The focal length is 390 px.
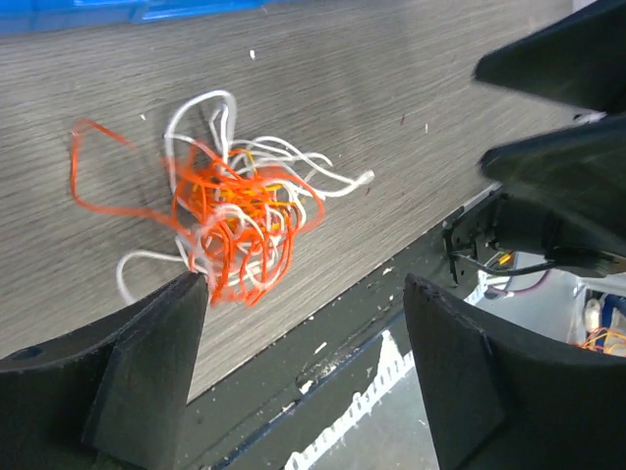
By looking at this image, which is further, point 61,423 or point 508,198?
point 508,198

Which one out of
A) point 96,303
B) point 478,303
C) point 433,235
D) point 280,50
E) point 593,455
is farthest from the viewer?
point 478,303

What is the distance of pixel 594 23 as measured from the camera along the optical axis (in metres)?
0.185

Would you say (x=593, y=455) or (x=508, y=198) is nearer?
(x=593, y=455)

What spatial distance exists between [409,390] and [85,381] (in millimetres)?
384

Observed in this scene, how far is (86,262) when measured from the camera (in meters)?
0.200

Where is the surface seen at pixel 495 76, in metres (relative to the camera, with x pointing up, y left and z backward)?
(0.089, -0.102, -0.214)

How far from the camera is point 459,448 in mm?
96

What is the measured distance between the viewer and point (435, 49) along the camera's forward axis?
1.149 ft

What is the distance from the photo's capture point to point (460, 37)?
14.59 inches

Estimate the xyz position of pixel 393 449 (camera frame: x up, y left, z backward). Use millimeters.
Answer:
(-224, -84, -398)

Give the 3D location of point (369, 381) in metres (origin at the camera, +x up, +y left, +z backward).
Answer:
(-0.135, -0.052, -0.354)

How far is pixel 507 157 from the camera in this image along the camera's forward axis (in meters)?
0.152

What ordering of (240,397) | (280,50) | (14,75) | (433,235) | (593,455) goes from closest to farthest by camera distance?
1. (593,455)
2. (14,75)
3. (280,50)
4. (240,397)
5. (433,235)

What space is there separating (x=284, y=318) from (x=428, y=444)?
0.926 ft

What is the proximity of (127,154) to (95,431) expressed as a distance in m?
0.165

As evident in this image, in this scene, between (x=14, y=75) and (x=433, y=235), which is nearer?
(x=14, y=75)

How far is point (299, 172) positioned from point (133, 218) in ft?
0.379

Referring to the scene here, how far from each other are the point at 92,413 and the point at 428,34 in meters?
0.372

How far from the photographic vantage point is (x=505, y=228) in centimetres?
42.3

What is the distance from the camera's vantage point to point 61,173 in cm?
18.7

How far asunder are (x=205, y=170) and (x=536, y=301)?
0.544 m

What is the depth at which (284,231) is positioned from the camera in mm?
239
